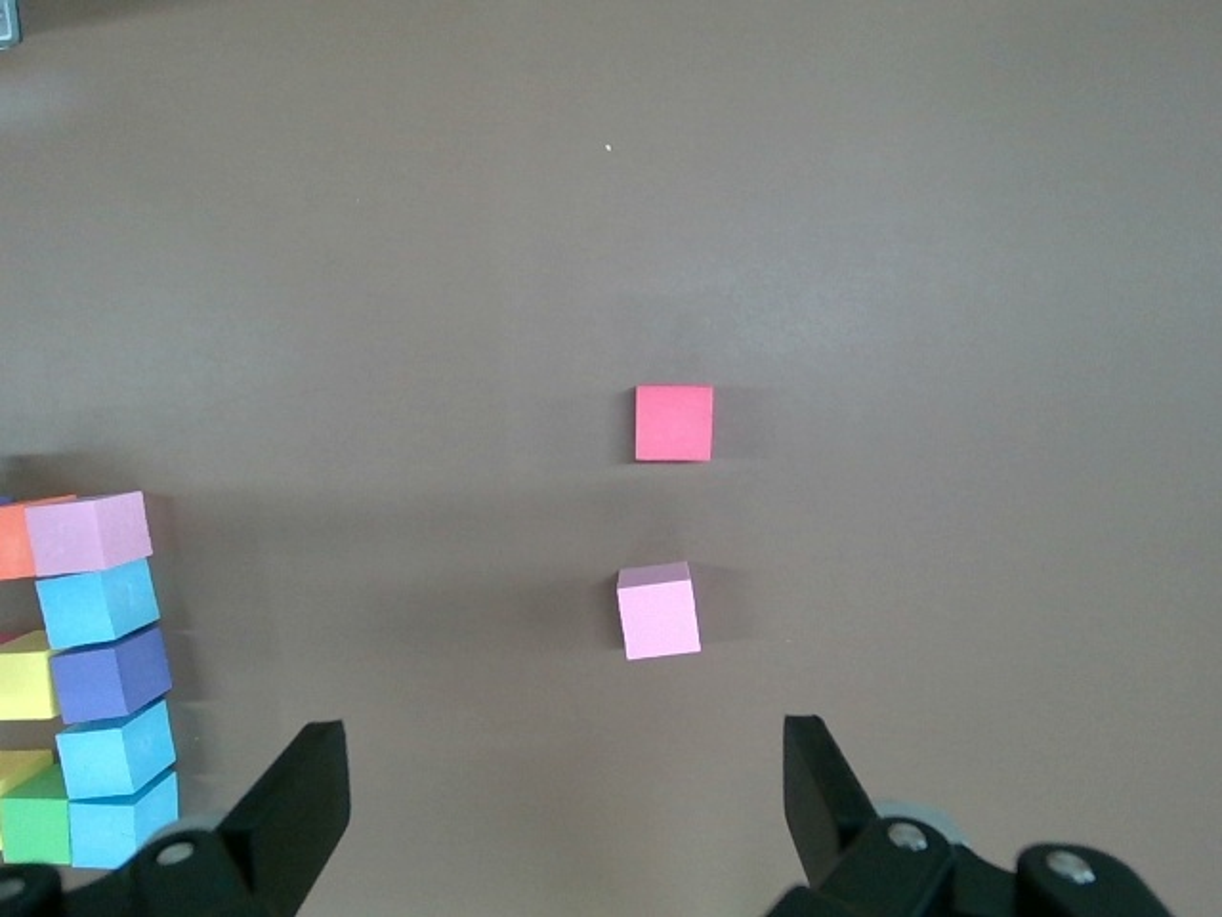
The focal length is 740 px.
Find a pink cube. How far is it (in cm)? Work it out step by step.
Pixel: (655, 593)
Edge pixels: (622, 615), (694, 606)
Apparent size = √((694 - 622)² + (615 - 606)²) = 73 px
Actual size ≈ 5.8 cm
Depth = focal length × actual size / apparent size = 740 × 5.8 / 73 = 58.8 cm
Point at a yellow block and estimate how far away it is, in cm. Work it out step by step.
Pixel: (31, 686)
Edge pixels: (29, 635), (29, 719)
Apparent size = 719 - 635 = 84 px
Actual size ≈ 7.3 cm
Depth = focal length × actual size / apparent size = 740 × 7.3 / 84 = 64.3 cm
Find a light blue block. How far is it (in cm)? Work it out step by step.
Pixel: (100, 606)
Edge pixels: (92, 573), (105, 640)
Apparent size = √((105 - 92)² + (640 - 573)²) = 68 px
Actual size ≈ 5.9 cm
Depth = focal length × actual size / apparent size = 740 × 5.9 / 68 = 64.2 cm
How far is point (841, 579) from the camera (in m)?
0.643
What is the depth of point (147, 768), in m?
0.657
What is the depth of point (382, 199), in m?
0.634
